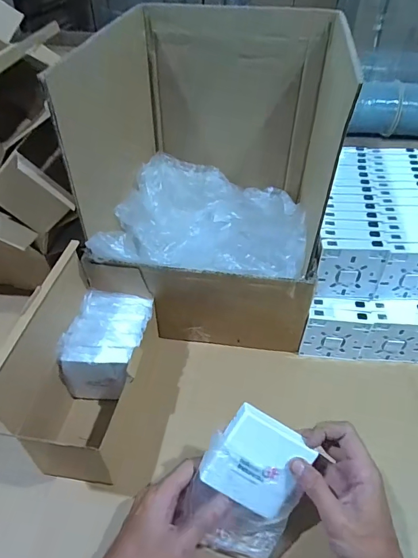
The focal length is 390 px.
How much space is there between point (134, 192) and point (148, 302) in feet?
0.588

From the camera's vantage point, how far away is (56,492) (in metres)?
0.451

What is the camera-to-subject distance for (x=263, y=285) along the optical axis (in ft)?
1.647

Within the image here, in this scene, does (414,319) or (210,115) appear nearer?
(414,319)

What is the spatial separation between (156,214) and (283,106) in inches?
11.01

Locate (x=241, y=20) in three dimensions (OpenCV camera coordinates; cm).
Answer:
(4.8, -37.5, 57.8)

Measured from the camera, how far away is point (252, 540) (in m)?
0.396

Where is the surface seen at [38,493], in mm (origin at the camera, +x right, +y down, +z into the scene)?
(-194, 244, 448)

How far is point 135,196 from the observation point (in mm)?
597

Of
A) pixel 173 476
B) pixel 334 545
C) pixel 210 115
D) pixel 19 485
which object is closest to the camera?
pixel 334 545

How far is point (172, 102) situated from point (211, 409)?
0.490 metres

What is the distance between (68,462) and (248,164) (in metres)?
0.554

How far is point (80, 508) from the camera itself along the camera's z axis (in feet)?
1.452

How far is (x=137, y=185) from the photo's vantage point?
0.616 metres

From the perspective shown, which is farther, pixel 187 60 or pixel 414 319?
pixel 187 60

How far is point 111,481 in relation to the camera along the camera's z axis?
46.6cm

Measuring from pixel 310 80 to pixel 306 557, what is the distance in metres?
0.636

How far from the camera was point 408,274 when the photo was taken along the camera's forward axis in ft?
1.725

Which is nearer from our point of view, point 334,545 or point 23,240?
point 334,545

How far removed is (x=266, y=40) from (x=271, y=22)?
0.023m

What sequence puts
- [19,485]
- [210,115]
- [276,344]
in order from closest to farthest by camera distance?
[19,485], [276,344], [210,115]

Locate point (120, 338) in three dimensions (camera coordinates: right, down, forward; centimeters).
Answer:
(-11.1, 7.4, 49.5)

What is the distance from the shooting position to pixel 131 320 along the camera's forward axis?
1.703 feet
